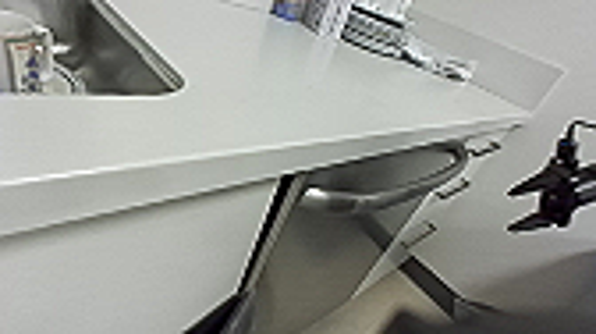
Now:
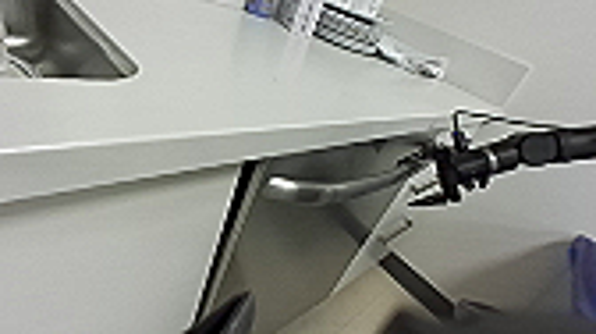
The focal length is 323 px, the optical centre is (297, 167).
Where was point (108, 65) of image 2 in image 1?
[149, 76]
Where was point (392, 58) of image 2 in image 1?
[420, 62]
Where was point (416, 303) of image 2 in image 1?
[436, 307]
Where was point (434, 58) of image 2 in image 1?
[463, 62]
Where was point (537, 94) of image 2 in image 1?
[571, 98]
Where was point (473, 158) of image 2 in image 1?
moved
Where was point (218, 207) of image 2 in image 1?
[253, 217]
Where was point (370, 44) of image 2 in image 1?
[398, 47]
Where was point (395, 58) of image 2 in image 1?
[424, 62]
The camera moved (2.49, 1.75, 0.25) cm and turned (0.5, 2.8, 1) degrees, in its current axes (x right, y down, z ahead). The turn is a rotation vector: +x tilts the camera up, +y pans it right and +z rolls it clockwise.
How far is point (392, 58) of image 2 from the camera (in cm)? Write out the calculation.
Same point in image 1: (420, 62)
Lens distortion: small
Without the rotation = (420, 62) rotated by (-0.5, -2.8, -1) degrees = (400, 65)
Shift in x = 400 - 392 = 8 px, too small to triangulate
Depth by eye: about 107.4 cm
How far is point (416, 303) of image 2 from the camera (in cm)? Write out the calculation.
Same point in image 1: (436, 307)
Lens distortion: small
Without the rotation = (436, 307) rotated by (-0.5, -2.8, -1) degrees = (421, 305)
Shift in x = 421 - 416 = 5 px, too small to triangulate
Depth by eye: about 146.8 cm
